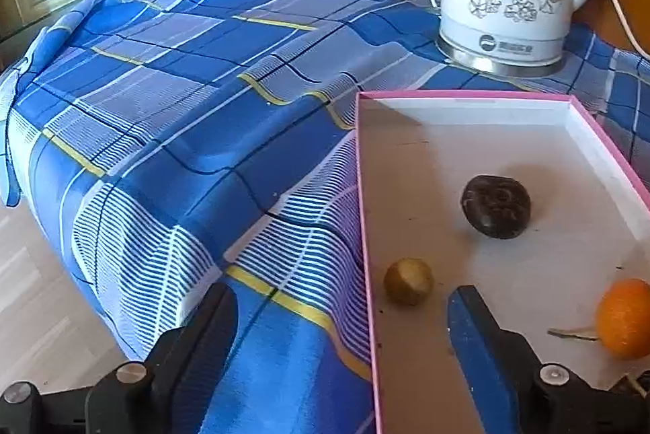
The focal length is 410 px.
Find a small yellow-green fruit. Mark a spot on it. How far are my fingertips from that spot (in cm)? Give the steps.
Where the fingertips would meet: at (340, 290), depth ≈ 13.1 cm
Small yellow-green fruit: at (409, 282), depth ≈ 18.9 cm
Ahead = object depth - fingertip depth = 18.9 - 13.1 = 5.8 cm
Right of the fingertips ≈ 3.2 cm
Down from the fingertips ≈ 1.2 cm
Total distance = √(ahead² + right² + down²) = √(5.8² + 3.2² + 1.2²) = 6.7 cm
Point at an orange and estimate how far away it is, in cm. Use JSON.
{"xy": [631, 316], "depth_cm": 14.9}
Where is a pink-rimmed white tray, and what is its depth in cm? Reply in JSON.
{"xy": [478, 107], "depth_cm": 31.4}
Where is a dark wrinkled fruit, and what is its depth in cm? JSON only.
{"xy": [497, 205], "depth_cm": 21.9}
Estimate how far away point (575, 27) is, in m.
0.49
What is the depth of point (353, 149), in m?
0.29
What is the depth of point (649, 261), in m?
0.20
